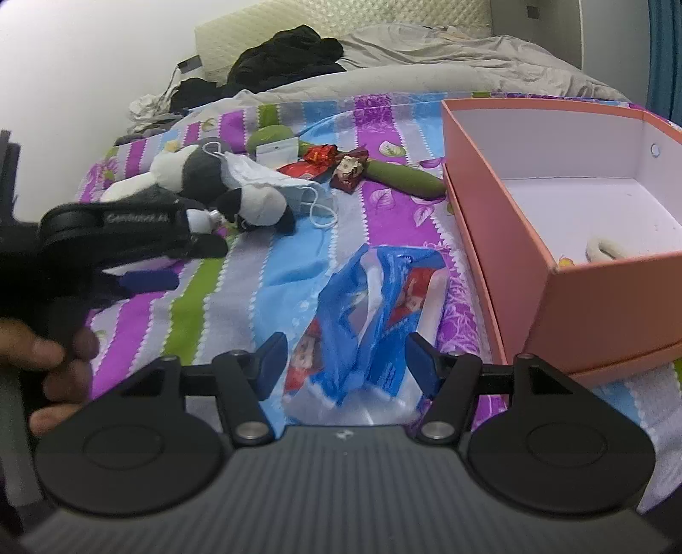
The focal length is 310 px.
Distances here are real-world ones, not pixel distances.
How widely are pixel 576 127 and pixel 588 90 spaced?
1.627 feet

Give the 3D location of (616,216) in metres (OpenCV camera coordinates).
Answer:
(0.344, -0.058, 0.289)

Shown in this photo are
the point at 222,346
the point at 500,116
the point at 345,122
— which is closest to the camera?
the point at 222,346

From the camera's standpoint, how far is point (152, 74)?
160.1cm

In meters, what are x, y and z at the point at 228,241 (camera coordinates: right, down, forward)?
(-0.159, -0.029, 0.408)

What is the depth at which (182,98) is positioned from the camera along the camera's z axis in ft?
4.965

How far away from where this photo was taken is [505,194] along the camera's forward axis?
0.153 meters

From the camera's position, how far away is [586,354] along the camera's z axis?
5.34 inches

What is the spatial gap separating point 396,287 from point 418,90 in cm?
57.6

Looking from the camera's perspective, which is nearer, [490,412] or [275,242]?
[490,412]

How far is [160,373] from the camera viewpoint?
0.072 m

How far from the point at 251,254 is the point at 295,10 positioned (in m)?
1.833

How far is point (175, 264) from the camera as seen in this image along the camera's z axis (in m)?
0.407

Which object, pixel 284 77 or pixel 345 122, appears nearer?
pixel 345 122

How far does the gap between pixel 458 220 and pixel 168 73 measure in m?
2.254

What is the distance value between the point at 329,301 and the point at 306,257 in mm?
128

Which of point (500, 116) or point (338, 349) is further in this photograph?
point (500, 116)

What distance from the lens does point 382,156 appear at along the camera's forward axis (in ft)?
1.607

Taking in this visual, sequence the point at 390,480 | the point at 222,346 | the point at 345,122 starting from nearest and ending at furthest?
1. the point at 390,480
2. the point at 222,346
3. the point at 345,122

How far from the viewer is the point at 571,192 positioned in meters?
0.340

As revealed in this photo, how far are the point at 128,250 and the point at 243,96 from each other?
70.6cm

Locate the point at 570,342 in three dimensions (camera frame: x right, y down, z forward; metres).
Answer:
(0.116, 0.041, 0.130)

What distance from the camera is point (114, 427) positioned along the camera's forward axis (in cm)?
4.6
